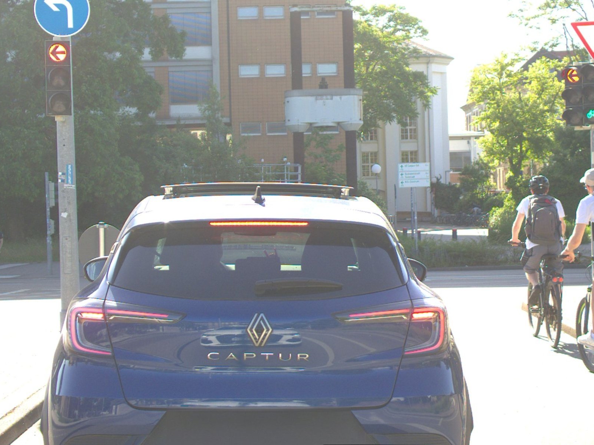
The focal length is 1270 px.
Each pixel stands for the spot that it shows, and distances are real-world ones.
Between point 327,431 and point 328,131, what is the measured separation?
6249 cm

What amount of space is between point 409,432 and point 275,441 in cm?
51

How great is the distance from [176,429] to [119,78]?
167 ft

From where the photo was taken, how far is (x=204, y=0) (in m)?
79.6

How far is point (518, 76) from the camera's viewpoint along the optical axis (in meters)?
78.7

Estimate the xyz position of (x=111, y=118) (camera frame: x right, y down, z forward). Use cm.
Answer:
(-776, -432, 5318)

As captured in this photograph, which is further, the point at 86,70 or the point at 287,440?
the point at 86,70

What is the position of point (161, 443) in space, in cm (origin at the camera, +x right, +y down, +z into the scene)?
(-51, 83, 480)

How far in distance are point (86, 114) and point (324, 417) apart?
49315mm

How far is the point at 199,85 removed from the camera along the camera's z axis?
79620 mm

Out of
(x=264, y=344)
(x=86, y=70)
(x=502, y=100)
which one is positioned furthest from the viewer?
(x=502, y=100)

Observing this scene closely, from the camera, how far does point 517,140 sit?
7971 centimetres

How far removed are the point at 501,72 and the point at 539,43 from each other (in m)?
8.11

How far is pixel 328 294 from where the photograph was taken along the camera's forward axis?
4963mm

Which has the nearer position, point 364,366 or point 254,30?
point 364,366

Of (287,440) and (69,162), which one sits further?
(69,162)

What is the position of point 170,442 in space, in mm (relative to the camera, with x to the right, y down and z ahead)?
(-479, 831, 4824)

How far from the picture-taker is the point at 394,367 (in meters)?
4.93

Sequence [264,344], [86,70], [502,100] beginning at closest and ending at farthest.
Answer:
[264,344] → [86,70] → [502,100]

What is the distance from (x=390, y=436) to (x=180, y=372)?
84cm

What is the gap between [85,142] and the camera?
172ft

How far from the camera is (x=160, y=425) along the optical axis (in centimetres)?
485

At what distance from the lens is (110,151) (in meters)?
52.7
